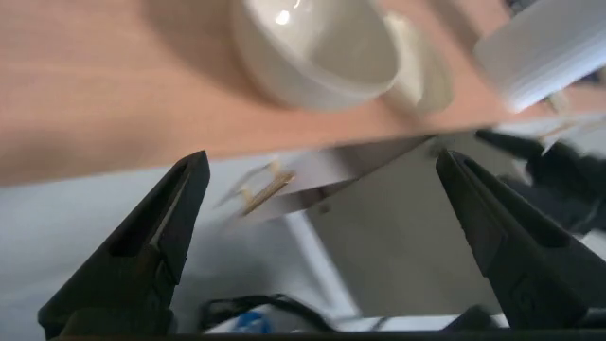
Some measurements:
- Please give distance of the spot at 29,88 from the spot at 271,280. I need it in inches.
= 38.0
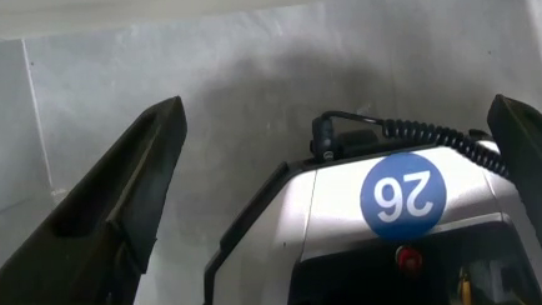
- Please give distance of the spot at 125,66 from the spot at 200,130. I need it in inches.
= 5.8
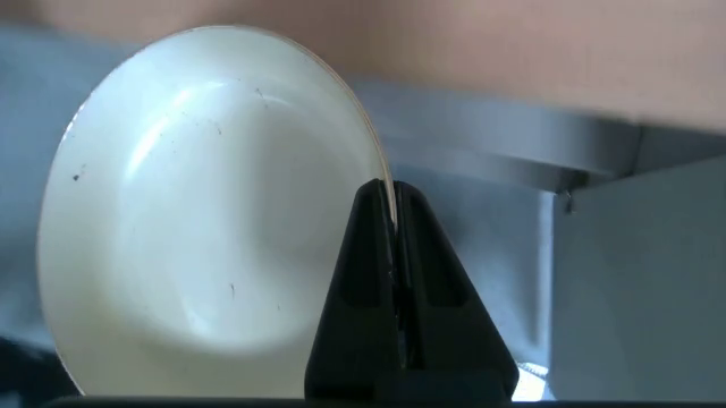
- Please give distance of the spot at 19,248 from the spot at 584,236. I need it in inches.
= 34.4
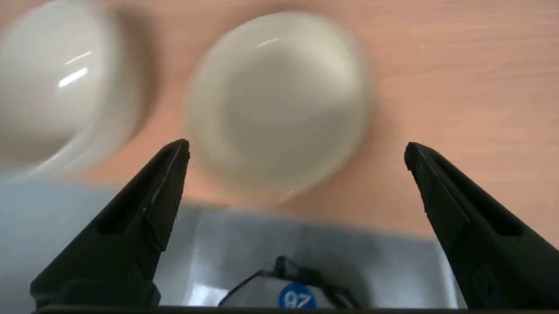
- Please give distance of the spot at 258,67 from the spot at 442,101. I need it in inches.
= 5.4
